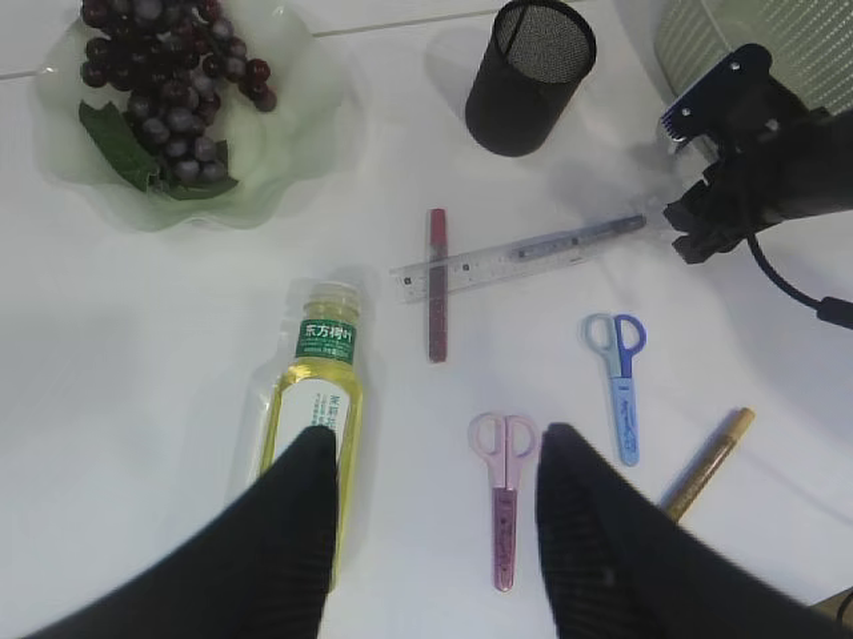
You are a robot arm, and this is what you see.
the scissors @ (504, 462) left/right from fingers	5.4 cm right
end effector to the bottle @ (317, 392) axial	27.6 cm
TCP to the scissors @ (504, 462) along tool axis	31.8 cm
required lateral move for the bottle @ (317, 392)	left
